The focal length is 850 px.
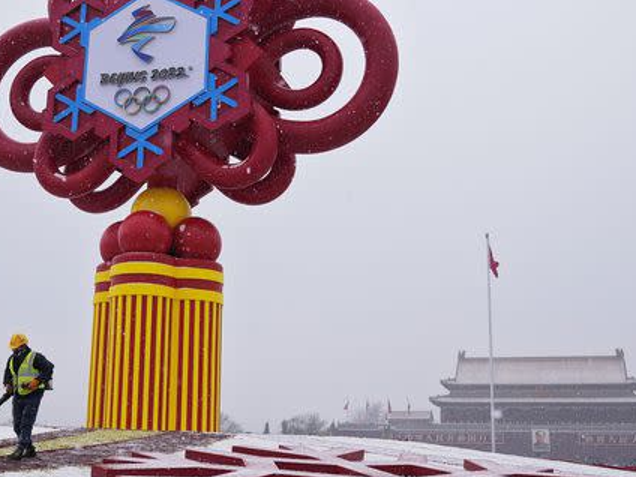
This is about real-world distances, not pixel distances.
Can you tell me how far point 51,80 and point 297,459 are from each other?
7.85 m

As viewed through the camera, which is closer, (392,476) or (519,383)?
(392,476)

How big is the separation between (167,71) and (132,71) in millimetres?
578

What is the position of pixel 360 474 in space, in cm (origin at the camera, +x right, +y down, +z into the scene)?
(36, 201, 736)

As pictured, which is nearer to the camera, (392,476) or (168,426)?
(392,476)

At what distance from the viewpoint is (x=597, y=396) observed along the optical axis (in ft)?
144

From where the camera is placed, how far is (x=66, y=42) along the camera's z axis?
13.2m

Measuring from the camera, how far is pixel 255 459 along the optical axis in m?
7.80

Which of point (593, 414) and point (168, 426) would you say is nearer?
point (168, 426)

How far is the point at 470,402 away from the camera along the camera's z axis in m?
45.6

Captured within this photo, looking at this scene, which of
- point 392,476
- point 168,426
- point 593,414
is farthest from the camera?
point 593,414

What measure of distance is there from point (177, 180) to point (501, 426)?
34.3 metres

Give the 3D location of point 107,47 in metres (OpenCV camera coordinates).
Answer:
(-3.26, -2.96, 12.92)

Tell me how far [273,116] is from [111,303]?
375 centimetres

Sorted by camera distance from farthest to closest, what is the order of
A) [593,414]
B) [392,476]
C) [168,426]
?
[593,414] → [168,426] → [392,476]

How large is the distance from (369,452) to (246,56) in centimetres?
584

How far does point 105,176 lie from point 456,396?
3645 centimetres

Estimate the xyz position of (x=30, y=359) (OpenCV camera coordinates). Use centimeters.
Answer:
(-277, 116, 809)

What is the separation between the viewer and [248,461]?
769 centimetres

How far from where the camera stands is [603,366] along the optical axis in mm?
44673

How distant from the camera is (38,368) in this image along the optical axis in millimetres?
8113

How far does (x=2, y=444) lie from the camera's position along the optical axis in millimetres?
8988

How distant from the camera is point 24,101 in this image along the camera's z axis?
1359 centimetres
